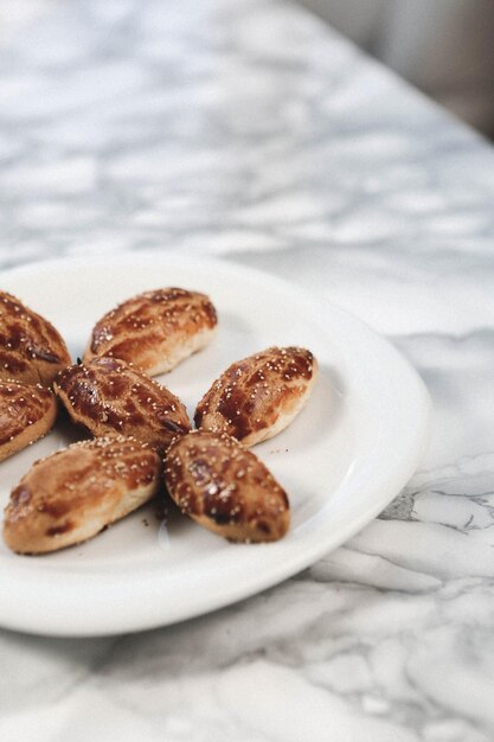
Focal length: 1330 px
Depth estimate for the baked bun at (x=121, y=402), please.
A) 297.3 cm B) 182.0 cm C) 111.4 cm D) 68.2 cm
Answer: D
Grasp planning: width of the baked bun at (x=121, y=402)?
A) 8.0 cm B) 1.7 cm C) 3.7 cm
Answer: C
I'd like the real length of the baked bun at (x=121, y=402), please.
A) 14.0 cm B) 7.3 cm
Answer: B
